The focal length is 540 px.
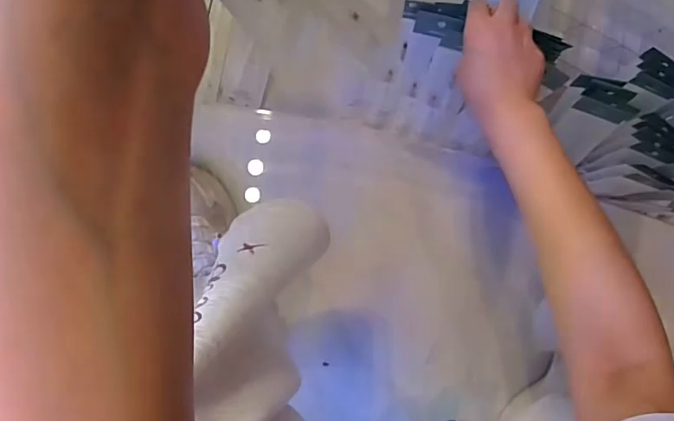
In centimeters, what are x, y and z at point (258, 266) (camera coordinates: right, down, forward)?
(-5.0, 3.5, 33.6)

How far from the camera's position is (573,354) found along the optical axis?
304 mm

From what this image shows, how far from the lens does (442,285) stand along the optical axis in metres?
0.665

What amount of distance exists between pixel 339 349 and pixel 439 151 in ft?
0.914

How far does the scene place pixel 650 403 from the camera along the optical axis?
0.794 feet

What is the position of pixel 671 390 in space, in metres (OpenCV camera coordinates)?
(0.191, 0.090, 0.244)

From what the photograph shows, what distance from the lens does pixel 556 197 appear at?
1.106 ft

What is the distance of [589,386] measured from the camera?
0.931 feet

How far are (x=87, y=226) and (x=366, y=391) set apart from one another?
0.638 meters

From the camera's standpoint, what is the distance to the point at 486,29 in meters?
0.399

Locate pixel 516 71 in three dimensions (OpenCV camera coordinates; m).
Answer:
(0.136, -0.110, 0.383)

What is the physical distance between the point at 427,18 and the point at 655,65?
24.8 cm

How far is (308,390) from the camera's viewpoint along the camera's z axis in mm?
662

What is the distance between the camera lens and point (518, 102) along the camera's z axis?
0.377m

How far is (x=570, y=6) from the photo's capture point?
62.1 centimetres
